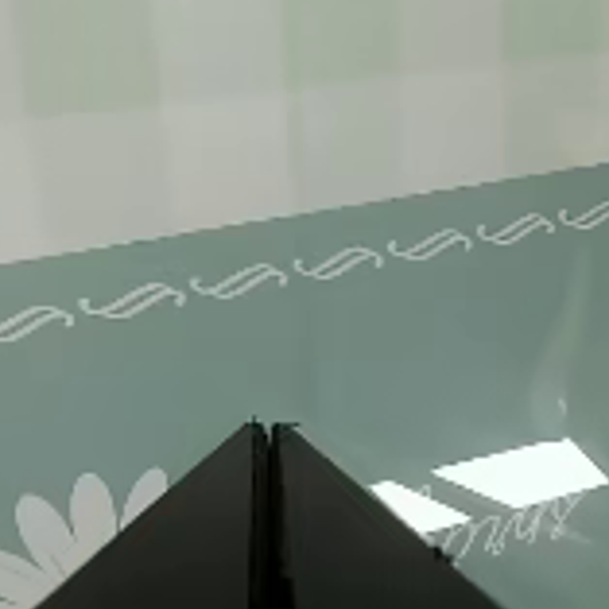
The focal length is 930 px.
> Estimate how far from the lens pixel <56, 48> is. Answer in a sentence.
It's about 26.0 cm away.
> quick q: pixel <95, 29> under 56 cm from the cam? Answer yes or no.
Yes.
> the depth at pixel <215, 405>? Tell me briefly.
30.6 cm, roughly.
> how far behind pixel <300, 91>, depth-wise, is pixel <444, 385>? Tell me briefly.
Roughly 4.9 cm.
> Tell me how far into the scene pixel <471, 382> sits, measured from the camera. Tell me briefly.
34.5 cm, roughly.
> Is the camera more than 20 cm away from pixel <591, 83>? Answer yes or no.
Yes.
